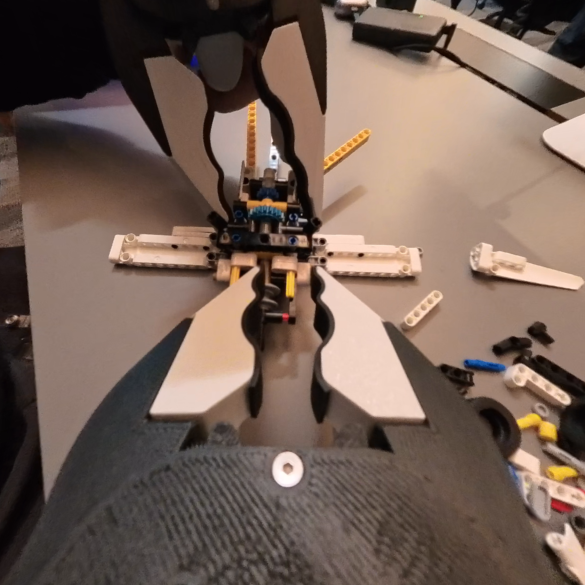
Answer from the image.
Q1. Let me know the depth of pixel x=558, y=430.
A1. 0.158 m, roughly.

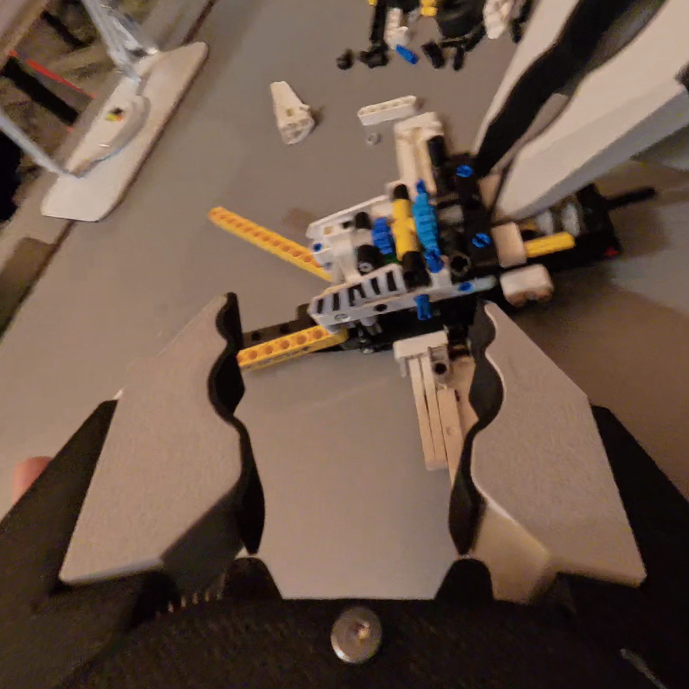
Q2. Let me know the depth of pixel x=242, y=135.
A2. 0.353 m, roughly.

